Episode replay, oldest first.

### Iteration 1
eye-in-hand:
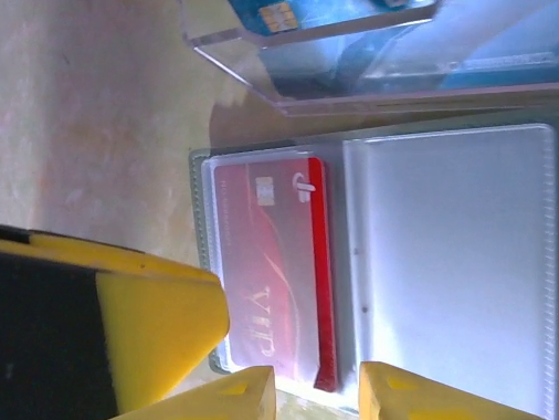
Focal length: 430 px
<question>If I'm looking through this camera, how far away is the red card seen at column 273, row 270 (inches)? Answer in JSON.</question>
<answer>{"estimate_in": 6.6}</answer>

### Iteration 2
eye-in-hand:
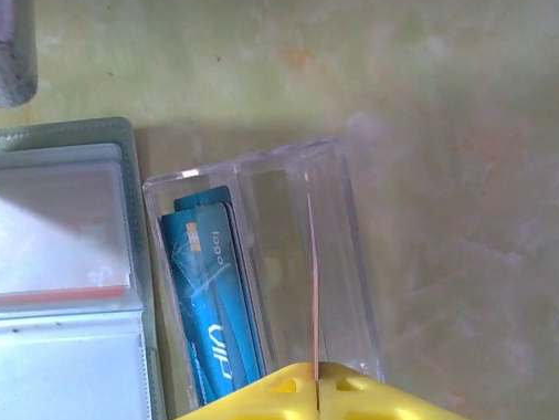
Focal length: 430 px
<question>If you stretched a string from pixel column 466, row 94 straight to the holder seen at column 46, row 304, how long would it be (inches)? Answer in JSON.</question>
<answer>{"estimate_in": 7.9}</answer>
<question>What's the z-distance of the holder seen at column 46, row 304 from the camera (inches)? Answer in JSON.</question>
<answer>{"estimate_in": 7.5}</answer>

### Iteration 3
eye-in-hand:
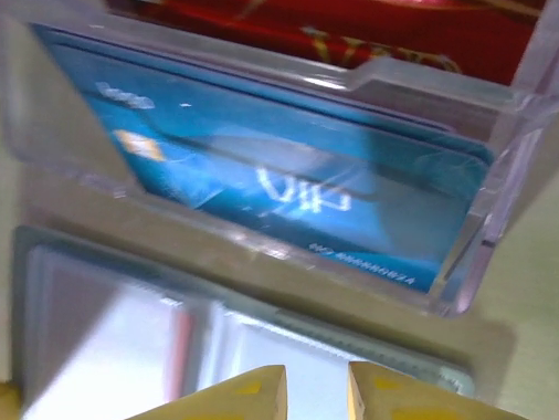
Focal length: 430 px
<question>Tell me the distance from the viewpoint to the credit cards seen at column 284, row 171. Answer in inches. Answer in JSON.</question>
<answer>{"estimate_in": 3.5}</answer>
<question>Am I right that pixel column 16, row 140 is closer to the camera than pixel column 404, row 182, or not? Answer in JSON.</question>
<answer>{"estimate": false}</answer>
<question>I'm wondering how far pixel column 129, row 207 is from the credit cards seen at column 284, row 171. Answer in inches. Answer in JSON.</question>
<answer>{"estimate_in": 3.1}</answer>
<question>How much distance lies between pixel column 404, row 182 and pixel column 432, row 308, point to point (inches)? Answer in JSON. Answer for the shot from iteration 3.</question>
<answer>{"estimate_in": 2.1}</answer>
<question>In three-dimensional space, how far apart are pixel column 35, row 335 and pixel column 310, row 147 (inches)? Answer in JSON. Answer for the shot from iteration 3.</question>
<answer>{"estimate_in": 5.4}</answer>
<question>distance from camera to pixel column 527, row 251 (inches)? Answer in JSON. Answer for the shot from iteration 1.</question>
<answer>{"estimate_in": 4.2}</answer>
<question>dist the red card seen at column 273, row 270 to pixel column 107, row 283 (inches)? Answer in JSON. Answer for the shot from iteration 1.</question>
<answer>{"estimate_in": 3.2}</answer>
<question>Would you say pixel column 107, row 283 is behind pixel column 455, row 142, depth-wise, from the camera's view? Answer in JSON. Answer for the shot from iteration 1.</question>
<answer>{"estimate": false}</answer>
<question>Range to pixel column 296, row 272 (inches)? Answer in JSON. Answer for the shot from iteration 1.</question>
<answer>{"estimate_in": 6.3}</answer>
